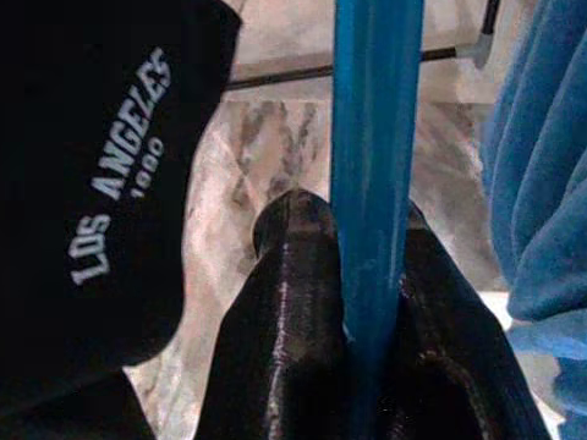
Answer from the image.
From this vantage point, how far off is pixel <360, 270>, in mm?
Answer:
61 mm
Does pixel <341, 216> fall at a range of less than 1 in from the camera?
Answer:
no
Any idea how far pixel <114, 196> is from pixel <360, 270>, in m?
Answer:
0.290 m
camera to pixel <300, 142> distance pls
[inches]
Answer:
33.5 in
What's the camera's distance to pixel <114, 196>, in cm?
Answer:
32.2 cm
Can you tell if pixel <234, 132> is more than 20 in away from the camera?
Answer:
yes
